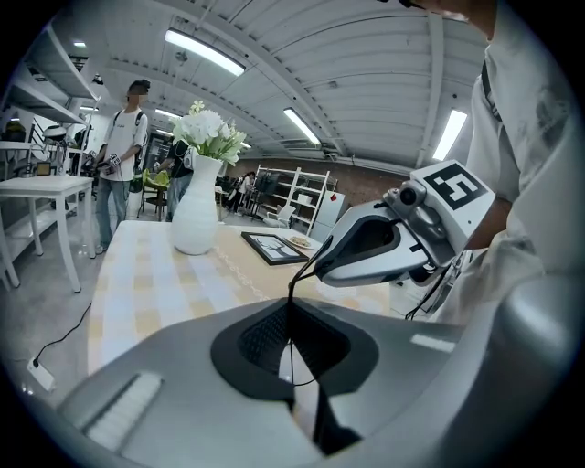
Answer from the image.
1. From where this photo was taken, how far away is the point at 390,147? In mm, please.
2460 mm
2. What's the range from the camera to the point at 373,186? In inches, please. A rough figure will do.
127 in
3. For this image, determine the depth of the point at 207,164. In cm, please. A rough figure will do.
23 cm
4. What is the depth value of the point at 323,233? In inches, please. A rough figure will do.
135 in
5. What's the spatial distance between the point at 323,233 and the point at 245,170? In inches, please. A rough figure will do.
165 in
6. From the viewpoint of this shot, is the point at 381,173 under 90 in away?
no
